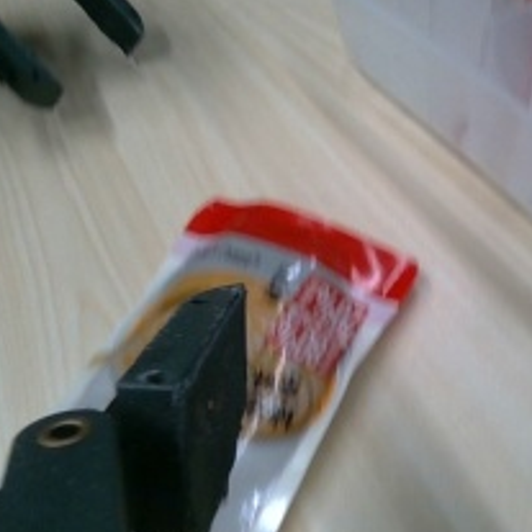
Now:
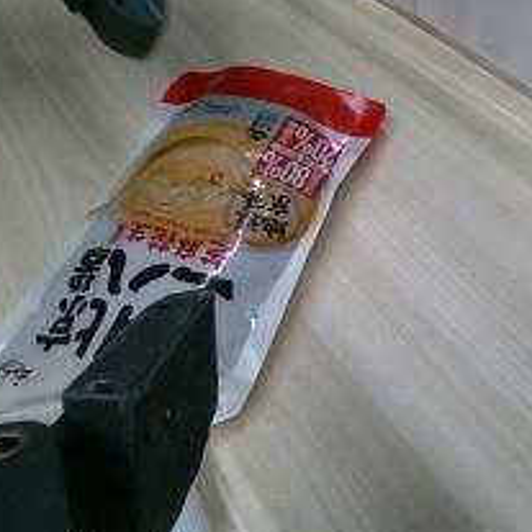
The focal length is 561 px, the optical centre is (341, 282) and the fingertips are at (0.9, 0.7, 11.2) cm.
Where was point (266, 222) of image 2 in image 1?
[271, 412]
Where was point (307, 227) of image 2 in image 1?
[317, 414]
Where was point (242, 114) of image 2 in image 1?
[263, 265]
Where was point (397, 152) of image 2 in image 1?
[427, 320]
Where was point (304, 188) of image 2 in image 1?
[318, 369]
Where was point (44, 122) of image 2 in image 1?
[68, 236]
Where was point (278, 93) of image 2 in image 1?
[304, 239]
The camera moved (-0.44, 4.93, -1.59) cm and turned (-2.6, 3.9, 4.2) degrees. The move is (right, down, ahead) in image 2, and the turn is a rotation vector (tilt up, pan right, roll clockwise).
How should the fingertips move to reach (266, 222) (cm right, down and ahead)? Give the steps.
Match in image 1: (271, 412)
Lens distortion: small
Without the rotation = (271, 412) rotated by (2.6, -3.9, -4.2) degrees = (242, 393)
Parallax in y = 393 - 222 = 171 px
Pixels from centre = 393 - 282 = 111 px
Depth = (focal length * move down - pixels from centre * move ahead) / parallax = (561 * 4.93 - 111 * (-1.59)) / 171 = (2765.73 - (-176.49)) / 171 = 2942.22 / 171 = 17.2 cm
Right of the camera = (x - centre x) * depth / focal length = (266 - 341) * 17.2 / 561 = -2.3 cm
Down from the camera = (y - centre y) * depth / focal length = (222 - 282) * 17.2 / 561 = -1.8 cm
From the fingertips = (right, down, depth) - fingertips = (-2.3, -1.8, 17.2) - (0.9, 0.7, 11.2) = (-3.2, -2.5, 6.0) cm
If I closed now, would that point be between the fingertips? no
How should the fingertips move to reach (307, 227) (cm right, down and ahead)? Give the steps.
Match in image 1: (317, 414)
Lens distortion: small
Without the rotation = (317, 414) rotated by (2.6, -3.9, -4.2) degrees = (288, 391)
Parallax in y = 391 - 227 = 164 px
Pixels from centre = 391 - 282 = 109 px
Depth = (focal length * move down - pixels from centre * move ahead) / parallax = (561 * 4.93 - 109 * (-1.59)) / 164 = (2765.73 - (-173.31)) / 164 = 2939.04 / 164 = 17.9 cm
Right of the camera = (x - centre x) * depth / focal length = (307 - 341) * 17.9 / 561 = -1.1 cm
Down from the camera = (y - centre y) * depth / focal length = (227 - 282) * 17.9 / 561 = -1.8 cm
From the fingertips = (right, down, depth) - fingertips = (-1.1, -1.8, 17.9) - (0.9, 0.7, 11.2) = (-2.0, -2.5, 6.7) cm
If I closed now, would that point be between the fingertips? no
